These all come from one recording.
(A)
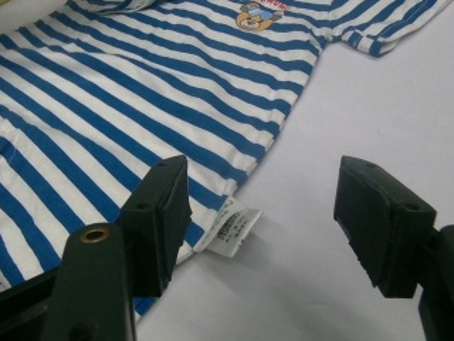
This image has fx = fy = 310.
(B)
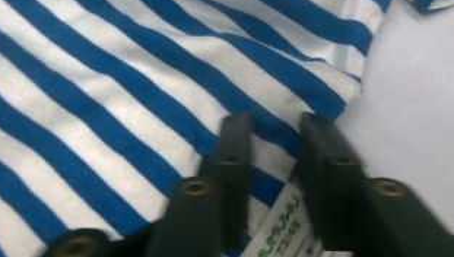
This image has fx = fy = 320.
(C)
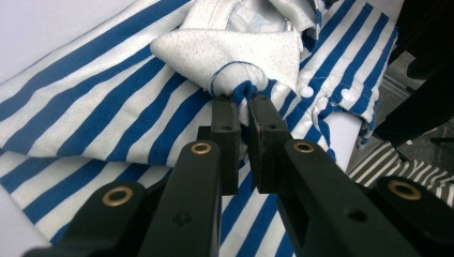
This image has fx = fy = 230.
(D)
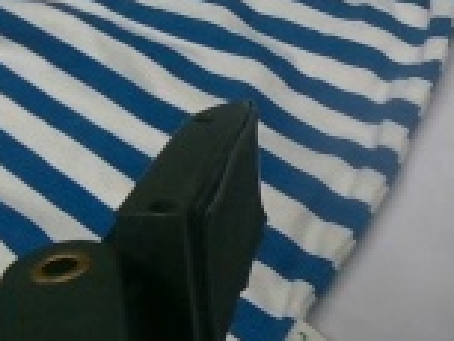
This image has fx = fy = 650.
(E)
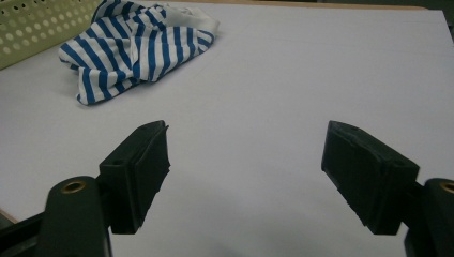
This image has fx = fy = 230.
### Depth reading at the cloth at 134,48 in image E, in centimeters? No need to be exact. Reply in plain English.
Estimated at 29 centimeters.

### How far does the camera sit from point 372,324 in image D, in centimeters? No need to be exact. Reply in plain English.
Its depth is about 15 centimeters.

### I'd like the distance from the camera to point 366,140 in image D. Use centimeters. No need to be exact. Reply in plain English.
It's 18 centimeters away.

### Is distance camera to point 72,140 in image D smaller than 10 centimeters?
No.

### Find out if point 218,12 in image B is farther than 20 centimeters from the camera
No.

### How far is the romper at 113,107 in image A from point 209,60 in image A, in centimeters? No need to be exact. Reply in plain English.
About 7 centimeters.

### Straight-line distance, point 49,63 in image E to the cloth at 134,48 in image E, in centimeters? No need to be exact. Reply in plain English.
Roughly 18 centimeters in a straight line.

